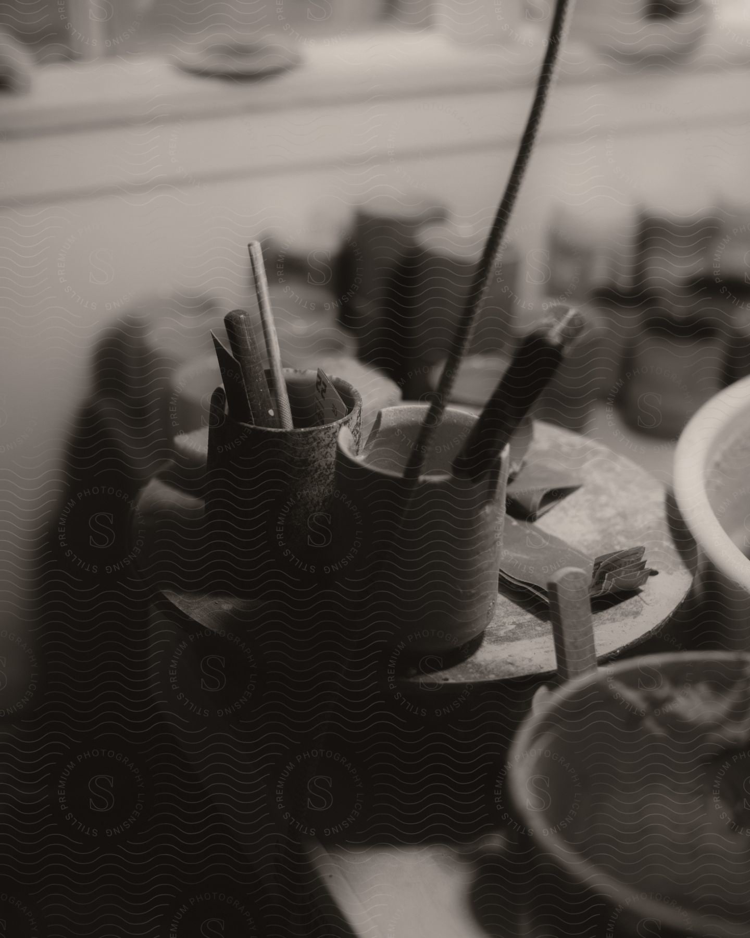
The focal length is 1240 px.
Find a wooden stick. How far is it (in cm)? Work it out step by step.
Location: (270, 337)
Opposite edges: (253, 241), (287, 429)
Apparent size = √((287 − 253)² + (429 − 241)²) = 191 px
Physical size ≈ 9.1 cm
Distance = focal length × physical size ÷ apparent size = 1240 × 9.1 ÷ 191 = 59.1 cm
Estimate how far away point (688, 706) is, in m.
0.565
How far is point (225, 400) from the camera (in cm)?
59.4
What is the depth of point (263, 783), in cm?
58.9
